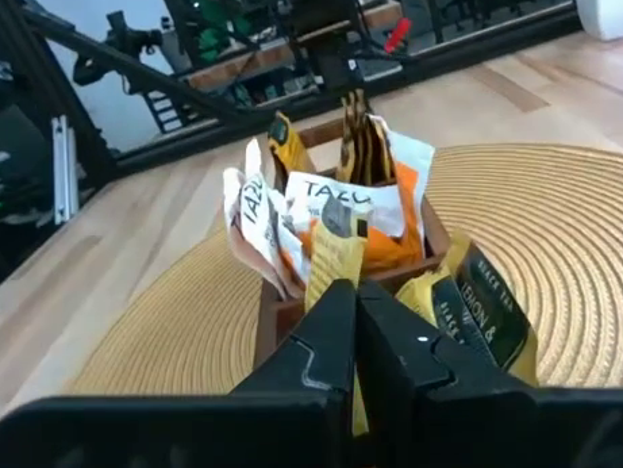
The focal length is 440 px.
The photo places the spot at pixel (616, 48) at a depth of 41.5 cm.
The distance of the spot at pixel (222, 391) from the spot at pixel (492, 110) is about 33.0 cm.
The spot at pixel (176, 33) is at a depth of 207.0 cm.
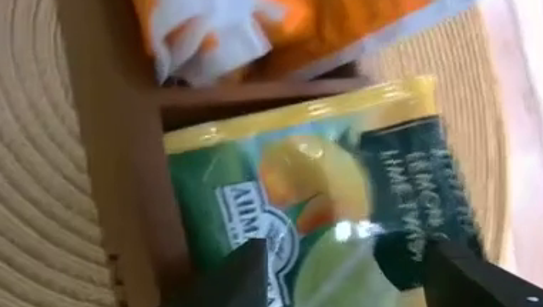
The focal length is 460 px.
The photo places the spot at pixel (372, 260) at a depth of 11.4 cm.
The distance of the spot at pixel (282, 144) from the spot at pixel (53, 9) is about 8.6 cm.
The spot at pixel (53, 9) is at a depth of 14.8 cm.
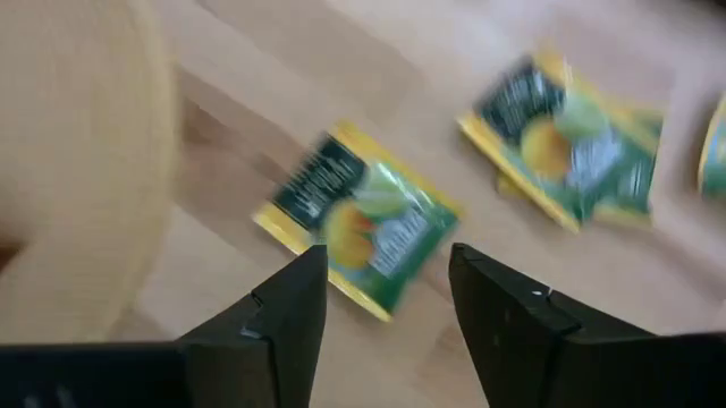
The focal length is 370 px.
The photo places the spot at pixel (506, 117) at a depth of 18.5 cm.
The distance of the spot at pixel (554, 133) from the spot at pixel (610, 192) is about 3.9 cm.
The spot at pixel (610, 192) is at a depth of 17.7 cm.
